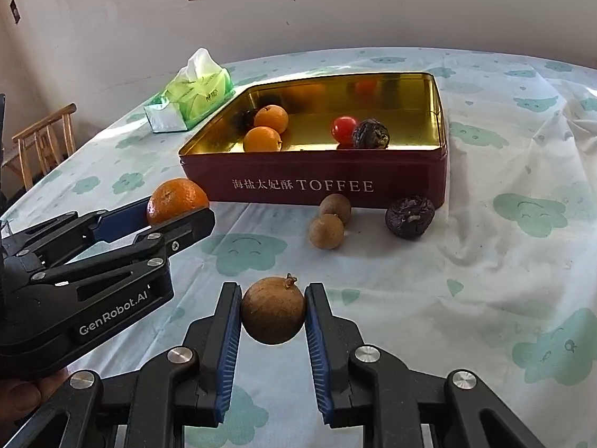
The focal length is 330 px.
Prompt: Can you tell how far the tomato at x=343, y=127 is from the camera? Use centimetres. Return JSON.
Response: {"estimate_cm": 31.2}

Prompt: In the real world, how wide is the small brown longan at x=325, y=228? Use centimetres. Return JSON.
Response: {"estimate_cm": 2.4}

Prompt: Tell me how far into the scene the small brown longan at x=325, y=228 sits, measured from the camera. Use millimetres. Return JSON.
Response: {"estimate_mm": 215}

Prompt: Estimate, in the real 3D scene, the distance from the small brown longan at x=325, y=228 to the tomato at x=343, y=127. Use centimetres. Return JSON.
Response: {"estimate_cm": 13.9}

